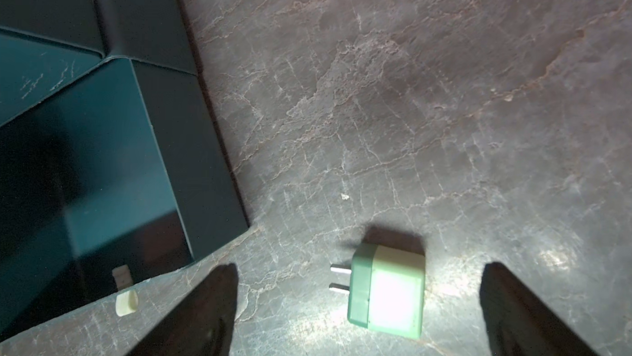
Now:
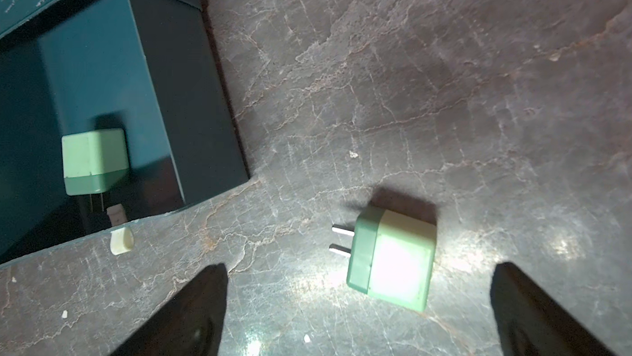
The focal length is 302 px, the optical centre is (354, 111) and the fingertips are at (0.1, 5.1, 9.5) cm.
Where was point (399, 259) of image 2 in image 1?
[394, 290]
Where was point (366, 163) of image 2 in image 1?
[357, 204]
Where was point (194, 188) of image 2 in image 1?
[199, 238]
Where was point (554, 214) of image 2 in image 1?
[525, 234]
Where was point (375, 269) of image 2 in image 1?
[372, 303]
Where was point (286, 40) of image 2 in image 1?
[277, 97]
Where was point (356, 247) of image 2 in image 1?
[354, 284]
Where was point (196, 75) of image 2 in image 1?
[197, 136]
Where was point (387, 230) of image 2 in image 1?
[380, 264]
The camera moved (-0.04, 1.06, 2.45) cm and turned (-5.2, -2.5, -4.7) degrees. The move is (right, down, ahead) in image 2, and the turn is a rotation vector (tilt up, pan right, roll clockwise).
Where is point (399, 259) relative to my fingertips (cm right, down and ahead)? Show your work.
Same point in image 1: (394, 290)
Lens distortion: small
Corrected for the turn = (394, 290) rotated by (5.2, 2.5, 4.7) degrees = (392, 259)
Parallax in x = 392 - 399 = -7 px, too small to triangulate
Estimated depth ~ 16.5 cm
Right of the camera ~ 2.5 cm
Down from the camera ~ 7.5 cm
From the fingertips = (right, down, depth) - fingertips = (2.5, 7.5, 16.5) - (0.1, 5.1, 9.5) = (2.4, 2.4, 7.0) cm
Would the fingertips close on that exact spot? no
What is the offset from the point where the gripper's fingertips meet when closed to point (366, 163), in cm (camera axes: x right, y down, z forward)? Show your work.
Same point in image 1: (357, 204)
Lens distortion: small, but non-square pixels can throw off triangulation
Estimated depth ~ 19.8 cm
Right of the camera ~ 0.8 cm
Down from the camera ~ 3.2 cm
From the fingertips = (right, down, depth) - fingertips = (0.8, 3.2, 19.8) - (0.1, 5.1, 9.5) = (0.7, -1.9, 10.3) cm
Would the fingertips close on that exact spot? no
